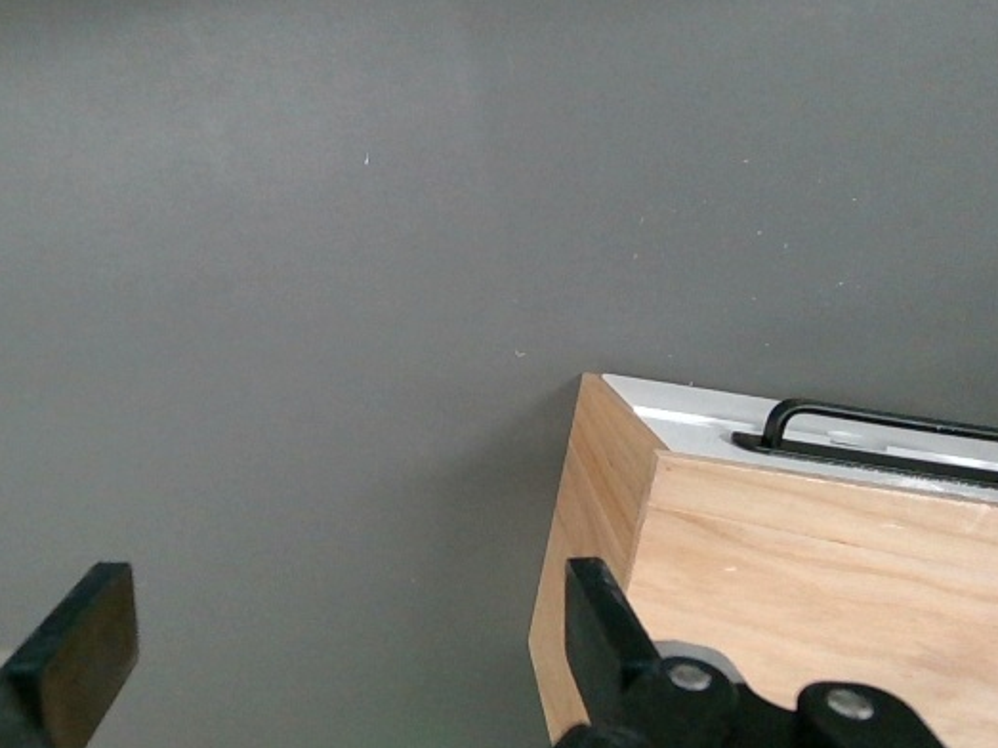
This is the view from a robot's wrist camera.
In the photo, the black handle at (768, 443) is found to the right of the gripper.
The black handle at (768, 443) sits 18.2 inches from the camera.
